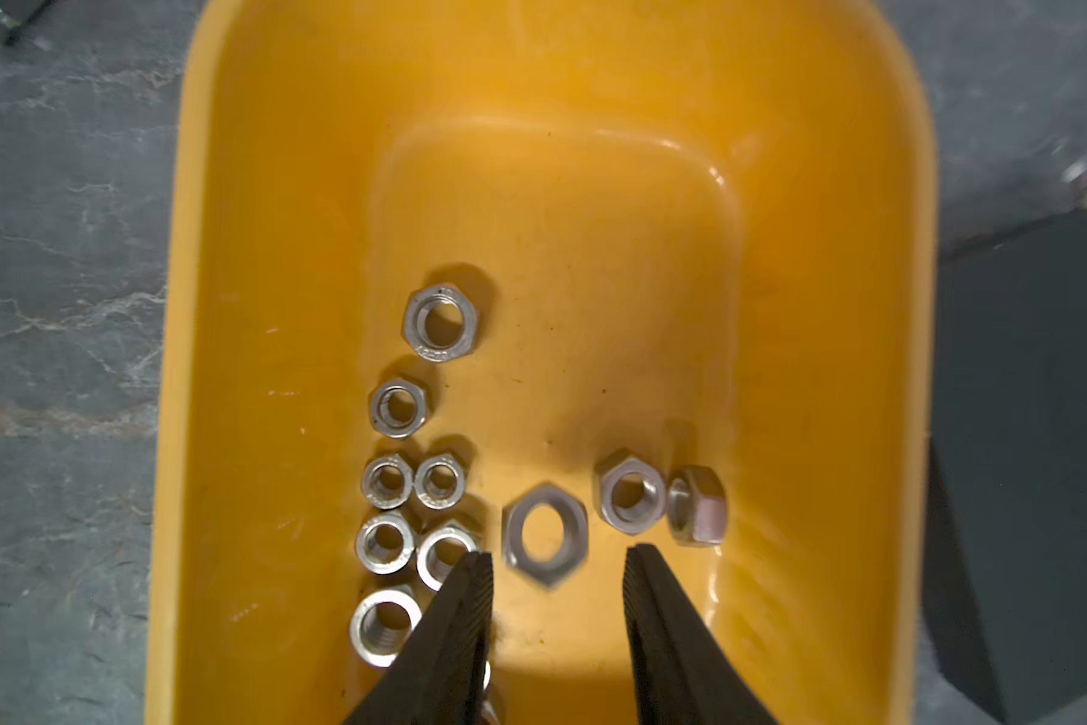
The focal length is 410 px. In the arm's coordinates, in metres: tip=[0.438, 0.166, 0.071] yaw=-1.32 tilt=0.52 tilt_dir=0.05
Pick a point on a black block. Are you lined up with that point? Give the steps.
Black block: pixel (1036, 512)
Where the gripper would land: (544, 511)
Gap right in the picture: about 0.180 m
Gap up in the picture: about 0.001 m
Picture right, in the arm's axes = (cos(yaw), sin(yaw)) = (cos(-1.32), sin(-1.32)) = (0.248, -0.969)
Picture up, in the arm's axes = (-sin(yaw), cos(yaw)) = (0.969, 0.248)
Move = gap right * picture right + gap up * picture up = 0.180 * (0.248, -0.969) + 0.001 * (0.969, 0.248) = (0.046, -0.174) m
New position = tip + move = (0.438, 0.166) + (0.046, -0.174) = (0.484, -0.008) m
Distance to move = sqrt(0.046^2 + (-0.174)^2) = 0.180 m
Lined up (within 0.02 m)? 0.180 >= 0.02, so no
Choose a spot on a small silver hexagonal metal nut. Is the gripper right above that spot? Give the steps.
Small silver hexagonal metal nut: pixel (441, 295)
Where the gripper would land: (544, 511)
Gap right in the picture: about -0.036 m
Gap up in the picture: about 0.071 m
Picture right, in the arm's axes = (cos(yaw), sin(yaw)) = (cos(-1.32), sin(-1.32)) = (0.248, -0.969)
Picture up, in the arm's axes = (-sin(yaw), cos(yaw)) = (0.969, 0.248)
Move = gap right * picture right + gap up * picture up = -0.036 * (0.248, -0.969) + 0.071 * (0.969, 0.248) = (0.060, 0.052) m
New position = tip + move = (0.438, 0.166) + (0.060, 0.052) = (0.498, 0.218) m
Distance to move = sqrt(0.060^2 + 0.052^2) = 0.079 m
Lined up (within 0.02 m)? 0.079 >= 0.02, so no
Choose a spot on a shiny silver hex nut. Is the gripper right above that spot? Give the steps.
Shiny silver hex nut: pixel (698, 504)
Where the gripper would land: (544, 511)
Gap right in the picture: about 0.050 m
Gap up in the picture: about 0.007 m
Picture right, in the arm's axes = (cos(yaw), sin(yaw)) = (cos(-1.32), sin(-1.32)) = (0.248, -0.969)
Picture up, in the arm's axes = (-sin(yaw), cos(yaw)) = (0.969, 0.248)
Move = gap right * picture right + gap up * picture up = 0.050 * (0.248, -0.969) + 0.007 * (0.969, 0.248) = (0.019, -0.047) m
New position = tip + move = (0.438, 0.166) + (0.019, -0.047) = (0.457, 0.119) m
Distance to move = sqrt(0.019^2 + (-0.047)^2) = 0.051 m
Lined up (within 0.02 m)? 0.051 >= 0.02, so no
